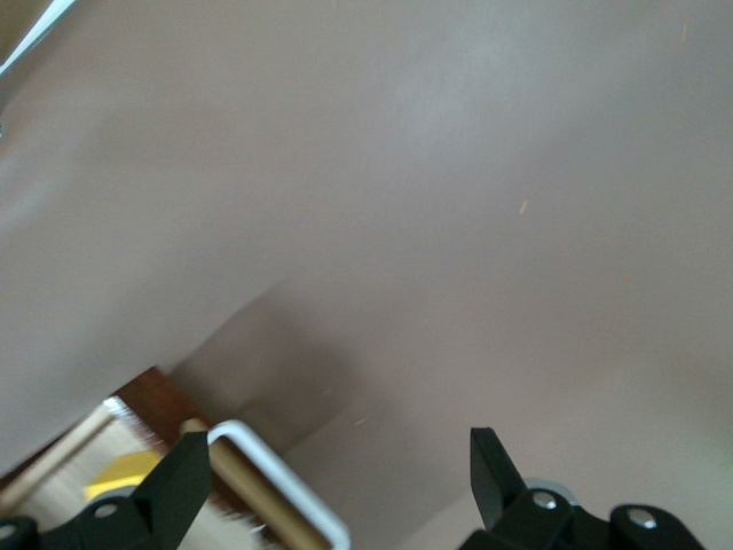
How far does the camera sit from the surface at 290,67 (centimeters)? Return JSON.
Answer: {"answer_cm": 47.7}
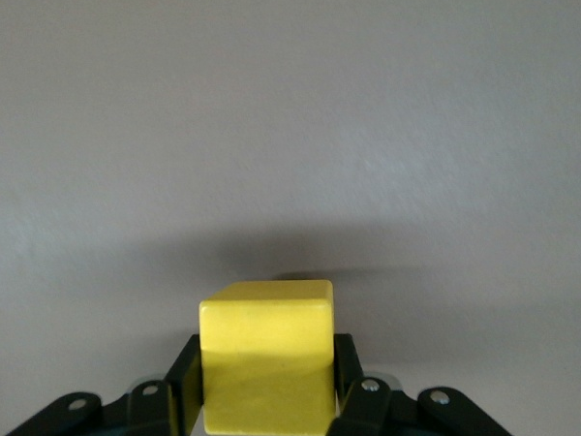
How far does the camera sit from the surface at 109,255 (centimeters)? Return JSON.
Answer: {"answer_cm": 20.7}
